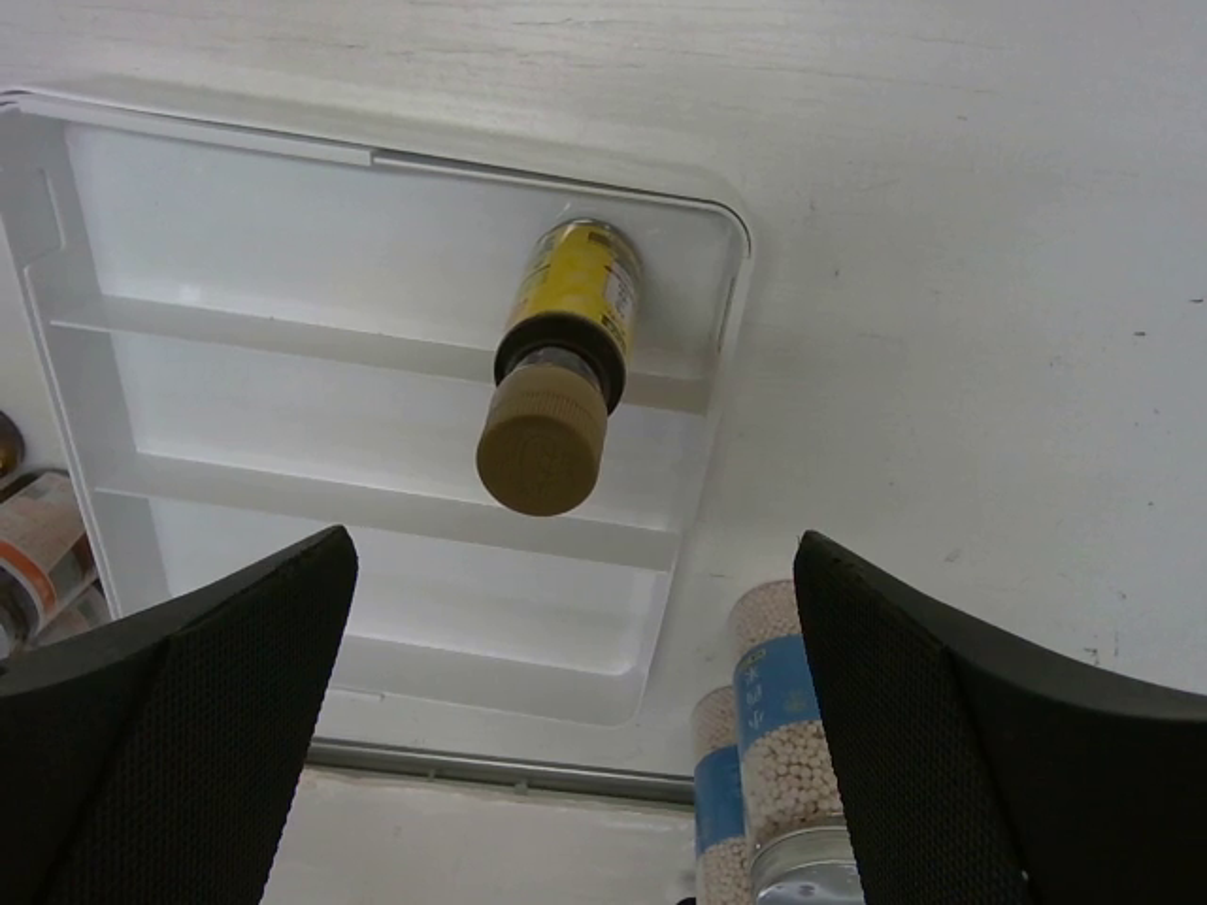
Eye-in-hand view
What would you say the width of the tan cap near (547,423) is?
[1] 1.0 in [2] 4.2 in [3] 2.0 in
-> 1
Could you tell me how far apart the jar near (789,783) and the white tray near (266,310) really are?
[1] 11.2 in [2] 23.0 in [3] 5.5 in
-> 1
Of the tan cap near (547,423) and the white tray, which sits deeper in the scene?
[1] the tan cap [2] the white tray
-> 2
